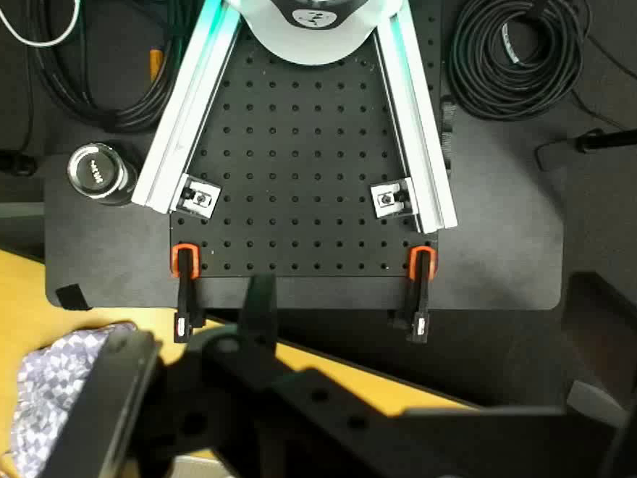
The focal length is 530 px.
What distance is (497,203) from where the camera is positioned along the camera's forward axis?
0.604 m

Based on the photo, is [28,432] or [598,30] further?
[598,30]

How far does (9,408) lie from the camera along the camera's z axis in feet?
2.557

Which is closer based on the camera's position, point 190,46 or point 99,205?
point 190,46

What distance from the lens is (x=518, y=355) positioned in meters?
1.593

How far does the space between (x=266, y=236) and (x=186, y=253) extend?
0.089 meters

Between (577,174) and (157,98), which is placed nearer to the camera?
(157,98)

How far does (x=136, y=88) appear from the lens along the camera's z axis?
58.7 cm

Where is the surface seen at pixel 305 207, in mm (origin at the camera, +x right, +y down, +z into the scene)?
(-14, -35, 589)

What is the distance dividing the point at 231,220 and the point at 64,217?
18.4cm

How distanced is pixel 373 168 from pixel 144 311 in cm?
40.6

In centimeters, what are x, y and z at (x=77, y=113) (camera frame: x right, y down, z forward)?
(-25.5, -13.3, 56.8)

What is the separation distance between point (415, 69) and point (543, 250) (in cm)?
25.7

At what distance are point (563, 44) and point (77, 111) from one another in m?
0.516

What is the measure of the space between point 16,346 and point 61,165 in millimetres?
339

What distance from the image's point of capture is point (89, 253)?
0.595 meters

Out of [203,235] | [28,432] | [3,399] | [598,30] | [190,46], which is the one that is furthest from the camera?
[598,30]

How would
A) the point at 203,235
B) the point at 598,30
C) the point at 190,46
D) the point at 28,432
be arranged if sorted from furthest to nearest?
the point at 598,30 → the point at 28,432 → the point at 203,235 → the point at 190,46

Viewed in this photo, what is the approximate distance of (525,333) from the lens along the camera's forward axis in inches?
62.59

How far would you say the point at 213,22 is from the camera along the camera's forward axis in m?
0.542

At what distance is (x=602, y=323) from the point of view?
132 mm

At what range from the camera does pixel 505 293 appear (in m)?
0.613

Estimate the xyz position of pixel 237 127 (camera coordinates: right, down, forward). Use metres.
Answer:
(-0.088, -0.122, 0.581)
